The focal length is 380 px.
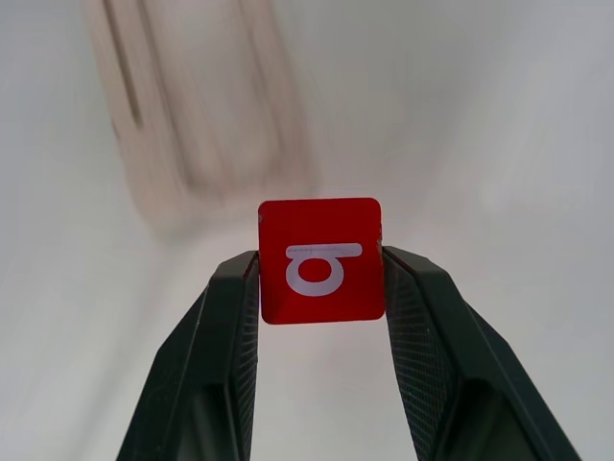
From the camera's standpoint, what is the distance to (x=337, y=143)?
140mm

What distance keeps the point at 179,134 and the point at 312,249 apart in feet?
0.24

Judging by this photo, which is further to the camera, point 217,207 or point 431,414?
point 217,207

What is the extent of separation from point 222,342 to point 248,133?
95mm

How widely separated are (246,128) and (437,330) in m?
0.10

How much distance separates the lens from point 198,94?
0.14 metres

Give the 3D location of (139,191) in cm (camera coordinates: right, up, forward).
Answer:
(-5.8, 1.4, 13.5)

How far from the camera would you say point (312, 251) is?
96 mm

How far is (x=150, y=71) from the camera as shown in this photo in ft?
0.45

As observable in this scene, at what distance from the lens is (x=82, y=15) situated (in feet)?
0.45

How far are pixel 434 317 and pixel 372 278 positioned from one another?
0.101ft

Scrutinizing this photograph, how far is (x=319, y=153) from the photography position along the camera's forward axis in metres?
0.14

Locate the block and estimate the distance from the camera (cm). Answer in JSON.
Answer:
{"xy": [321, 259], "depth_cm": 9.6}

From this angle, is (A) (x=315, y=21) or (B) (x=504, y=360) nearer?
(B) (x=504, y=360)

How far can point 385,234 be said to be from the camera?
13.0 cm

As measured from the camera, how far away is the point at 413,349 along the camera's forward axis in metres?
0.07

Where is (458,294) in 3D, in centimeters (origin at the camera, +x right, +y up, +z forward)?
(2.9, -1.2, 7.0)
